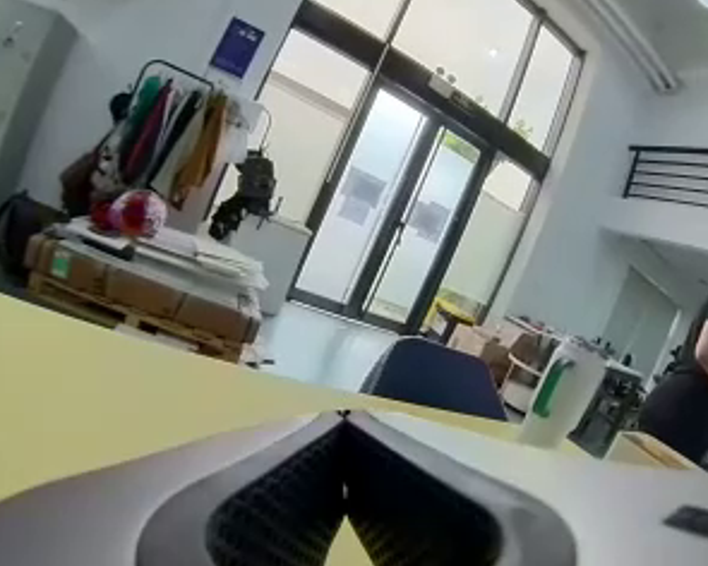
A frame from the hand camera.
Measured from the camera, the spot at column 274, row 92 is 3.0 m away.
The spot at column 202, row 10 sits 2.3 m from the camera.
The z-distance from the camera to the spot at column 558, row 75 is 3.9 m.
